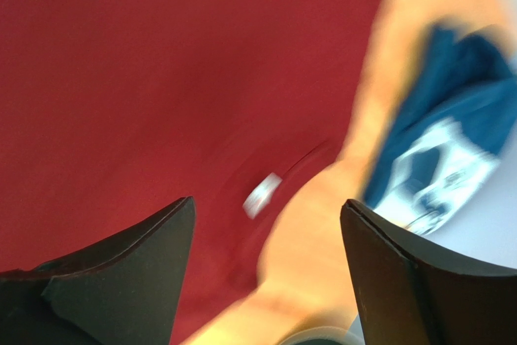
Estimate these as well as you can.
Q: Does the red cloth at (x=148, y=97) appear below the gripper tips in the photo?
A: Nope.
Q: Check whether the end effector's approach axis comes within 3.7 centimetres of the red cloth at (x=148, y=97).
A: Nope.
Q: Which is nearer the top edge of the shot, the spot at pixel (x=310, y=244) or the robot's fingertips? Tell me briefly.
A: The robot's fingertips are closer to the top edge than the spot at pixel (x=310, y=244).
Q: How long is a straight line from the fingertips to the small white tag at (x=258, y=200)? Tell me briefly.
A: I estimate 13.2 centimetres.
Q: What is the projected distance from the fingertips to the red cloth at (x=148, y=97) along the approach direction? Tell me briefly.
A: 8.9 centimetres more.
